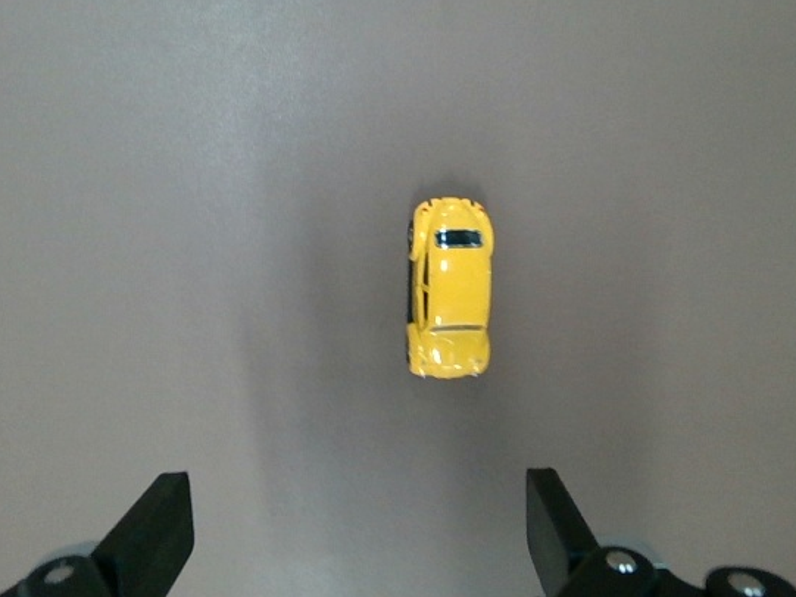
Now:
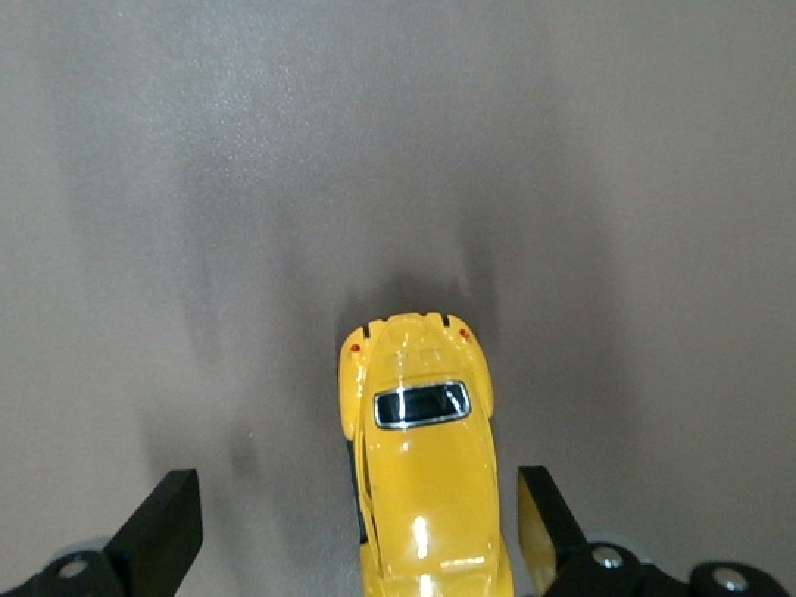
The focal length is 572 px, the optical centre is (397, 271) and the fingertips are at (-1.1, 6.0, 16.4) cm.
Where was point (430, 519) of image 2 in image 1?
[456, 297]
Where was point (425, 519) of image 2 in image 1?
[454, 296]
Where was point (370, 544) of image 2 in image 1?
[418, 315]
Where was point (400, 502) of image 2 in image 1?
[443, 284]
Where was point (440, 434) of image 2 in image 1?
[467, 254]
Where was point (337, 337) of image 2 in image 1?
[411, 205]
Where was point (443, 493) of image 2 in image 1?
[465, 284]
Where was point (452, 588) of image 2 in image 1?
[460, 342]
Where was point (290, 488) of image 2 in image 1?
[367, 289]
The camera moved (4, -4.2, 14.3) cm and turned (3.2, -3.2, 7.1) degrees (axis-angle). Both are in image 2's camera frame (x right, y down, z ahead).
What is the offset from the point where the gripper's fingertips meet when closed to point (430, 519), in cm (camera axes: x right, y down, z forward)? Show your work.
Match in image 1: (456, 297)
Lens distortion: small
Without the rotation = (456, 297) rotated by (-3.2, 3.2, -7.1) degrees = (494, 320)
Parallax in y = 320 - 519 = -199 px
Pixels from centre = 320 - 271 = 49 px
Depth = (focal length * move down - pixels from centre * move ahead) / parallax = (572 * (-4.2) - 49 * 14.3) / (-199) = (-2402.4 - 700.7) / (-199) = -3103.1 / (-199) = 15.6 cm
Right of the camera = (x - centre x) * depth / focal length = (430 - 397) * 15.6 / 572 = 0.9 cm
Down from the camera = (y - centre y) * depth / focal length = (519 - 271) * 15.6 / 572 = 6.8 cm
From the fingertips = (right, down, depth) - fingertips = (0.9, 6.8, 15.6) - (-1.1, 6.0, 16.4) = (2.0, 0.8, -0.8) cm
Would closing now pinch that exact spot? yes
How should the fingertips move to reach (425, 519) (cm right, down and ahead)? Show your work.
Match in image 1: (454, 296)
Lens distortion: small
Without the rotation = (454, 296) rotated by (-3.2, 3.2, -7.1) degrees = (491, 319)
Parallax in y = 319 - 519 = -200 px
Pixels from centre = 319 - 271 = 48 px
Depth = (focal length * move down - pixels from centre * move ahead) / parallax = (572 * (-4.2) - 48 * 14.3) / (-200) = (-2402.4 - 686.4) / (-200) = -3088.8 / (-200) = 15.4 cm
Right of the camera = (x - centre x) * depth / focal length = (425 - 397) * 15.4 / 572 = 0.8 cm
Down from the camera = (y - centre y) * depth / focal length = (519 - 271) * 15.4 / 572 = 6.7 cm
From the fingertips = (right, down, depth) - fingertips = (0.8, 6.7, 15.4) - (-1.1, 6.0, 16.4) = (1.9, 0.7, -1.0) cm
Would closing now pinch that exact spot? yes
